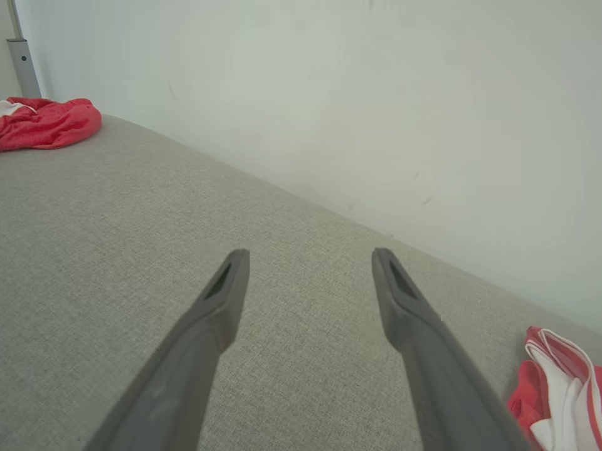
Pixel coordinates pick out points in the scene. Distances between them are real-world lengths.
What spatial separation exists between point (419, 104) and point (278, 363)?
1.336 feet

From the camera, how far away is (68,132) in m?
0.404

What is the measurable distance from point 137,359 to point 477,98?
47.9 cm

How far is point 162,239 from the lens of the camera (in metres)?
0.287

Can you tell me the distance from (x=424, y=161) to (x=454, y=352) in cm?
46.2

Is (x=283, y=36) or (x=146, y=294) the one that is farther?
(x=283, y=36)

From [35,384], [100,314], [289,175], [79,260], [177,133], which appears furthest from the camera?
[177,133]

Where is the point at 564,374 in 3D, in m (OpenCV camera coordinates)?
(0.195, 0.112, 0.212)

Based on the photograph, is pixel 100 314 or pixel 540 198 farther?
pixel 540 198

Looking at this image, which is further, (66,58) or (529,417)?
(66,58)

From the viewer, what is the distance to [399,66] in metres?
0.435

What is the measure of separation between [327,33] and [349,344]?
1.471 feet

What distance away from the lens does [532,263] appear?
464 mm

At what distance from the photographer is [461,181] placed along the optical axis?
464mm

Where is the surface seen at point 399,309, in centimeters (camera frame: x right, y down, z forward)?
(2.6, 2.2, 8.1)

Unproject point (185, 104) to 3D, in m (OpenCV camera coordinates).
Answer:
(-0.243, -0.256, 0.662)

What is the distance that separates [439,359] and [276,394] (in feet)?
0.514

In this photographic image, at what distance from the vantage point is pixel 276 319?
0.781ft

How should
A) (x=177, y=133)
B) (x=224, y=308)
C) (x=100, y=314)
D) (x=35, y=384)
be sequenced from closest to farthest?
(x=224, y=308)
(x=35, y=384)
(x=100, y=314)
(x=177, y=133)

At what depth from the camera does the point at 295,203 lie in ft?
1.335

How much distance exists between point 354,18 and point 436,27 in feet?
0.381

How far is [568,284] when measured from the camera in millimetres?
450

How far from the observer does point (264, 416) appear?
0.602 ft
